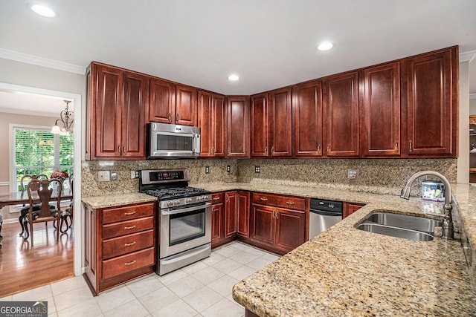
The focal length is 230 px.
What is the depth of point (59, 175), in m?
4.553
